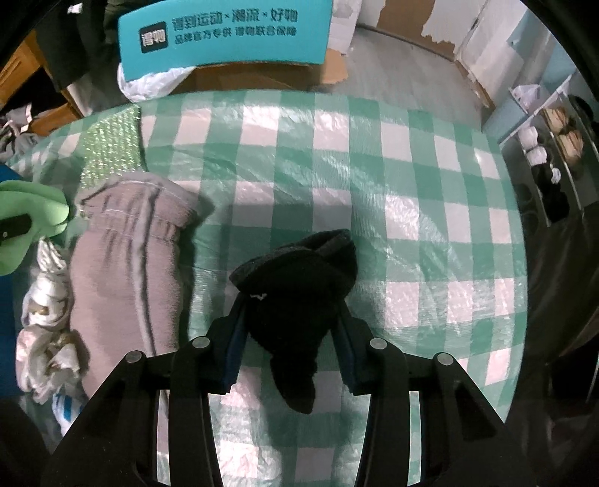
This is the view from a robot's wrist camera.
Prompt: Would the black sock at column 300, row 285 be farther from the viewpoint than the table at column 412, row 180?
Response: No.

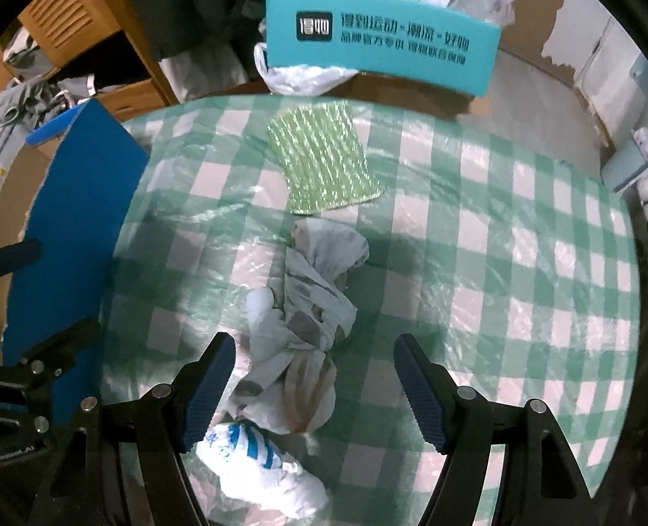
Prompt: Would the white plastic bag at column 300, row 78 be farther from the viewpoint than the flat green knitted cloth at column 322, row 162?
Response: Yes.

